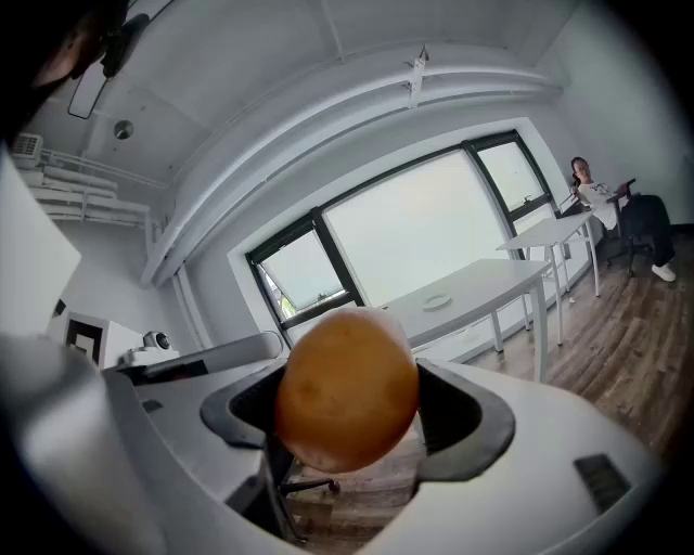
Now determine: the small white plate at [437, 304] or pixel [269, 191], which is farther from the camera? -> Pixel [269, 191]
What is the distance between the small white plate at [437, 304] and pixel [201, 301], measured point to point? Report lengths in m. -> 2.27 m
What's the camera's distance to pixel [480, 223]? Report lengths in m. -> 1.29 m
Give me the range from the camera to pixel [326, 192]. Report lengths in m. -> 1.27 m
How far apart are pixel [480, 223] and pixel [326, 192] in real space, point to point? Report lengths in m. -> 1.47 m
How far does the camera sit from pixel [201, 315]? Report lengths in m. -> 1.53 m
